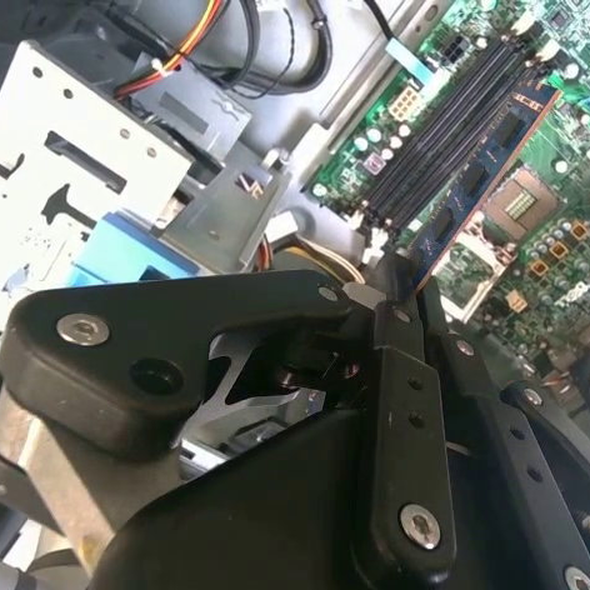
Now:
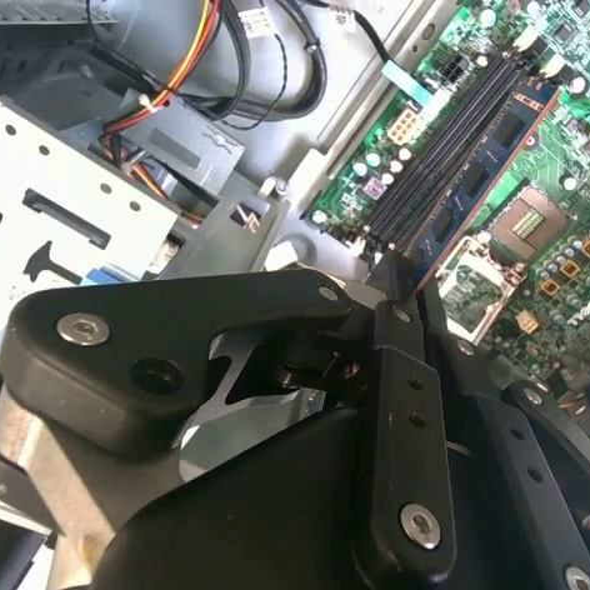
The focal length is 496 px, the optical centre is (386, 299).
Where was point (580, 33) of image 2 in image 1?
[575, 20]
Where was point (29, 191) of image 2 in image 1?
[51, 134]
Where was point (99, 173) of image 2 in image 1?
[119, 118]
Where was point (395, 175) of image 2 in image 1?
[395, 151]
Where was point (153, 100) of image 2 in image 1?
[165, 64]
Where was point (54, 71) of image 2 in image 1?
[70, 31]
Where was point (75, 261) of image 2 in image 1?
[91, 205]
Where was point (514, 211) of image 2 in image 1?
[507, 192]
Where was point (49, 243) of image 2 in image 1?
[67, 185]
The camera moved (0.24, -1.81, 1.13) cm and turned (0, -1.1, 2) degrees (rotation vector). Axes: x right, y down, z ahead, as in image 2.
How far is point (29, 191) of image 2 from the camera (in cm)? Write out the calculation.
In image 1: (51, 134)
Lens distortion: small
With the camera's turn undone = (51, 134) rotated by (0, 1.1, -2) degrees = (59, 148)
Disparity in y = 148 - 191 = -43 px
Pixels from centre = 148 - 299 = -151 px
Depth = (focal length × move down - pixels from centre × move ahead) / disparity = (496 × (-1.81) - (-151) × 1.13) / (-43) = (-897.76 - (-170.63)) / (-43) = -727.13 / (-43) = 16.9 cm
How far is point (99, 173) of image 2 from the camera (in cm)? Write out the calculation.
In image 1: (119, 118)
Lens distortion: small
With the camera's turn undone = (119, 118) rotated by (0, 1.1, -2) degrees = (125, 129)
Disparity in y = 129 - 173 = -44 px
Pixels from centre = 129 - 299 = -170 px
Depth = (focal length × move down - pixels from centre × move ahead) / disparity = (496 × (-1.81) - (-170) × 1.13) / (-44) = (-897.76 - (-192.1)) / (-44) = -705.66 / (-44) = 16.0 cm
